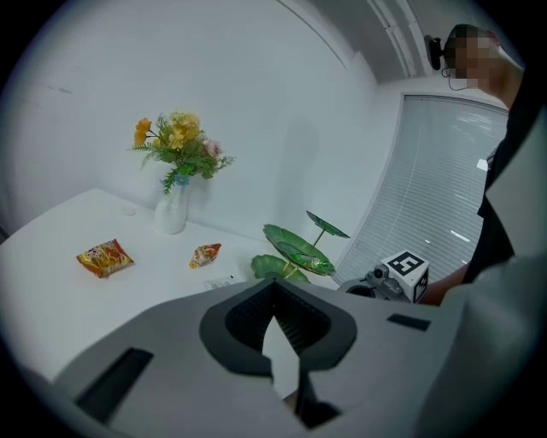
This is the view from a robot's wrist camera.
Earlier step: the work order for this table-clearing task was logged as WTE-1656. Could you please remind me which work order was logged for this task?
The work order logged for this task was WTE-1656.
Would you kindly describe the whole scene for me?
A wide-angle camera looks past a gripper towards a white table against a pale wall, with flowers, colourful packets and green leaf-shaped decorations on it. On the right, a person in dark clothing stands near a window with closed blinds, close to a cube with a black-and-white pattern.
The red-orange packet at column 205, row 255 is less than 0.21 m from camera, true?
no
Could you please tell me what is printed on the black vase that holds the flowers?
The vase holding the flowers is actually white rather than black, and I can't make out any print on it.
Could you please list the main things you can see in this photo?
I can see a gripper, a vase of flowers, two shiny snack packets, some green leaf-shaped decorations, a cube with a black-and-white marker, window blinds and part of a person.
